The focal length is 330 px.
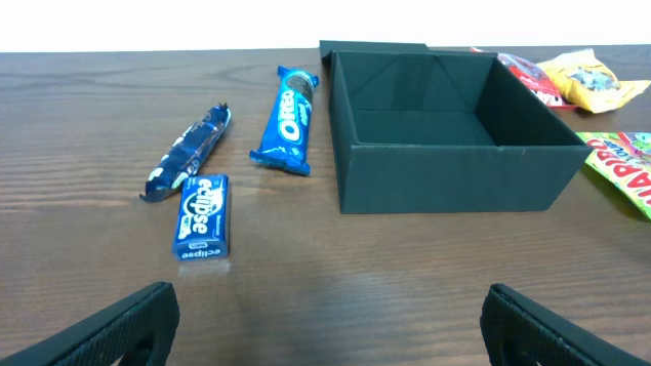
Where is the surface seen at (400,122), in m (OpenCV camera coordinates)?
(0.093, -0.076, 0.416)

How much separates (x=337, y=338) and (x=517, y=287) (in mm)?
149

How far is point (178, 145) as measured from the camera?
0.324 metres

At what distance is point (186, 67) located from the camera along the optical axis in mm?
503

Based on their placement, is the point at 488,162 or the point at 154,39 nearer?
the point at 488,162

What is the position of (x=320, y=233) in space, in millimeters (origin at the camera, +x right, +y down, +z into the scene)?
(-4, 43, 288)

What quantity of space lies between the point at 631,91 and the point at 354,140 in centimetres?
45.8

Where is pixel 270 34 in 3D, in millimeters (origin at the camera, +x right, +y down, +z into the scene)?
(-98, -263, 588)

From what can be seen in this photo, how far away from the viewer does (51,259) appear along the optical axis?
0.256 m

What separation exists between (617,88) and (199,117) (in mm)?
567

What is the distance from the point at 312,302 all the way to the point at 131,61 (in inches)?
18.93

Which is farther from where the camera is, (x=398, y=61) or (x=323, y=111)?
(x=323, y=111)

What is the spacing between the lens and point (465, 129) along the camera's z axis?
16.24 inches

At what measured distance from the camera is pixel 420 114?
0.432m

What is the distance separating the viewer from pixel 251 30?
578 mm

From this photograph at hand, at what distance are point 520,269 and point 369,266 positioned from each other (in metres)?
0.126

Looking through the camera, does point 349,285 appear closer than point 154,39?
Yes

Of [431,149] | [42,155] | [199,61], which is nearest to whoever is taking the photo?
[431,149]

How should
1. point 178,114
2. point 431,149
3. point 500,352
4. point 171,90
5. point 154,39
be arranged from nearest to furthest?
point 500,352, point 431,149, point 178,114, point 171,90, point 154,39

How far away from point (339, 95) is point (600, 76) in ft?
1.409

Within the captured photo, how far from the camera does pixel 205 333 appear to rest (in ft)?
0.731

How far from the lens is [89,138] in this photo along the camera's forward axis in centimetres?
36.6

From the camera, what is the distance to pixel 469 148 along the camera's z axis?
253mm
